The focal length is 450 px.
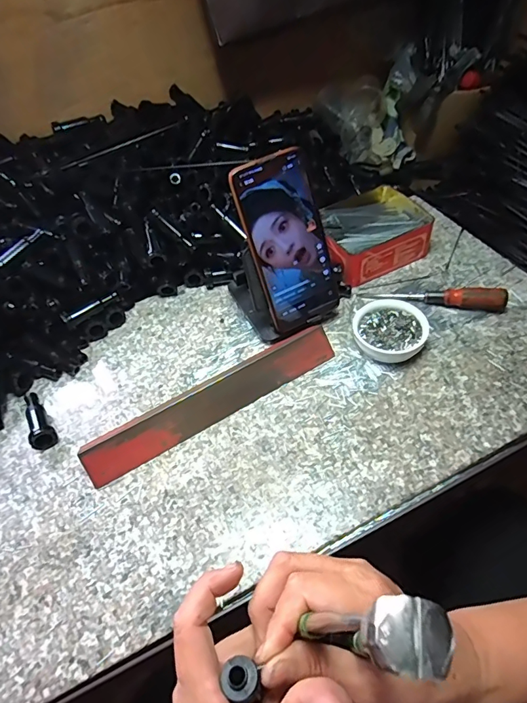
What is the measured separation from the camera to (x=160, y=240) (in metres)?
0.541

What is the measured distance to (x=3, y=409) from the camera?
46.2 cm

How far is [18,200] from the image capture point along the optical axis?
21.34 inches

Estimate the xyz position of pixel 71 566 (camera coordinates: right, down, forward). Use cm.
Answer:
(-15.5, 17.3, 36.1)

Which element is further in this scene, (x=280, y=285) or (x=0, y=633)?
(x=280, y=285)

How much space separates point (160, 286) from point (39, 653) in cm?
37.2

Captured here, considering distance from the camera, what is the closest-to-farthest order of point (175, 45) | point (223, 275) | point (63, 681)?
point (63, 681) < point (223, 275) < point (175, 45)

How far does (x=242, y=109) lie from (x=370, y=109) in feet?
0.705

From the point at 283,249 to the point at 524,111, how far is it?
43.0 centimetres

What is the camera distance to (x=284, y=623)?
230mm

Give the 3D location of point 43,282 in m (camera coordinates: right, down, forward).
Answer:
(-0.242, -0.075, 0.495)

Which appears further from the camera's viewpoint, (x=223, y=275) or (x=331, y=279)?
(x=223, y=275)

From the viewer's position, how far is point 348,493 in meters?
0.375

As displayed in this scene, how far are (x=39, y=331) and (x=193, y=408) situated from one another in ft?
0.654

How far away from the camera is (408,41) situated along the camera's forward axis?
692 mm

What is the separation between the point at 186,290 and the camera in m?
0.563

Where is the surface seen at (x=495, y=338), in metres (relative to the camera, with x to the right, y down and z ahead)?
(0.241, -0.013, 0.467)

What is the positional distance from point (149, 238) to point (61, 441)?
251 mm

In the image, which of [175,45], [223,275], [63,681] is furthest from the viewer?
[175,45]

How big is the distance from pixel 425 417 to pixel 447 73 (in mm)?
535

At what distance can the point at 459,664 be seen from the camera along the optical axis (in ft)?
0.782

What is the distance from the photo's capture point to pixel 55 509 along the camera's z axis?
39.3cm
